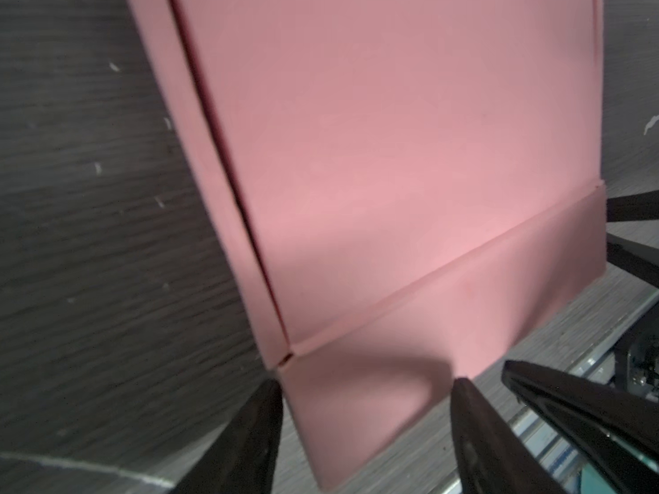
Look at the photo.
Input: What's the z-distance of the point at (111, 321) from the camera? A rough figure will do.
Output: 4 inches.
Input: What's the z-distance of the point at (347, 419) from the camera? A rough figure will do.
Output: 3 inches.
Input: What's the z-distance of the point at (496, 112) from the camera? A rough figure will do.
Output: 3 inches.
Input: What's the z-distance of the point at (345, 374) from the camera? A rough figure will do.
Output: 3 inches.
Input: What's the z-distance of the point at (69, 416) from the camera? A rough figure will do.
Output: 4 inches.
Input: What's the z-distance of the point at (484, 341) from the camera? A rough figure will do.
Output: 4 inches.
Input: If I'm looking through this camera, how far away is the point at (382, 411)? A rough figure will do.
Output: 3 inches.
